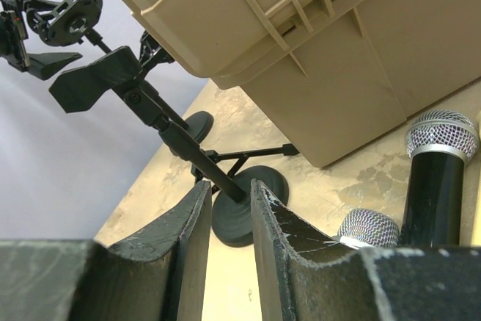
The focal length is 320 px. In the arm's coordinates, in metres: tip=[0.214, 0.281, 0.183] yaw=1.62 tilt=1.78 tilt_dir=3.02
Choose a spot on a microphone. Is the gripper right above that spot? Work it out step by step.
Microphone: pixel (442, 135)
Where the gripper would land: below the image
Gap right in the image: about 0.118 m
Gap up in the image: about 0.098 m
Image right, in the arm's axes = (cos(yaw), sin(yaw)) = (cos(1.62), sin(1.62)) = (-0.049, 0.999)
Image up, in the arm's axes = (-sin(yaw), cos(yaw)) = (-0.999, -0.049)
Move = gap right * image right + gap up * image up = 0.118 * (-0.049, 0.999) + 0.098 * (-0.999, -0.049) = (-0.104, 0.113) m
Goal = tip + move = (0.214, 0.281) + (-0.104, 0.113) = (0.110, 0.394) m
Distance to move = sqrt((-0.104)^2 + 0.113^2) = 0.154 m
Lined up (within 0.02 m)? 0.154 >= 0.02, so no
